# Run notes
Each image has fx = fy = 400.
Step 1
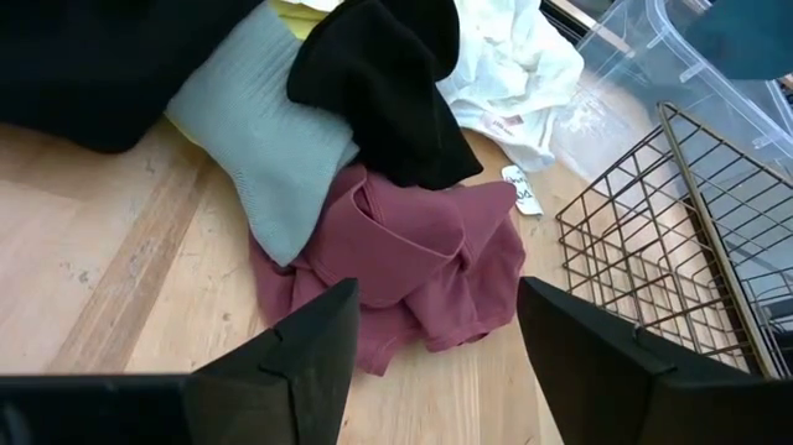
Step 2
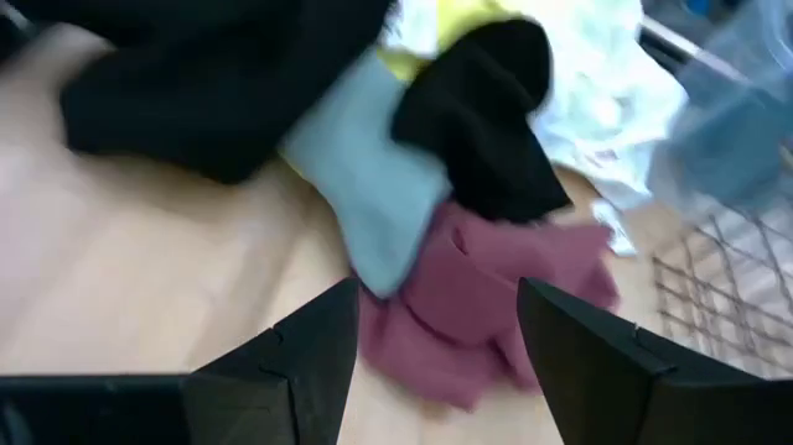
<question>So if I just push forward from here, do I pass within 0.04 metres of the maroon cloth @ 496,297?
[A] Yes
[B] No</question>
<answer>B</answer>
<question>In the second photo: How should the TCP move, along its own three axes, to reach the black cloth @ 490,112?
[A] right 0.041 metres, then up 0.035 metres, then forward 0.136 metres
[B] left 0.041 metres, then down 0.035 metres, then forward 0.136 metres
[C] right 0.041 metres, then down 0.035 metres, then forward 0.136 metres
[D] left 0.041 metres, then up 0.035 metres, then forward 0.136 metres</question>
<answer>A</answer>
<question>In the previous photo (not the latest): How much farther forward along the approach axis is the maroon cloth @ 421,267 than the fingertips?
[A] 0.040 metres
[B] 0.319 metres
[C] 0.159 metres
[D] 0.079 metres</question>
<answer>D</answer>
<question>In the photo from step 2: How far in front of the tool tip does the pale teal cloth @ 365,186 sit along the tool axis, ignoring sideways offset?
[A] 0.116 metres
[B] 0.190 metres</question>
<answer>A</answer>
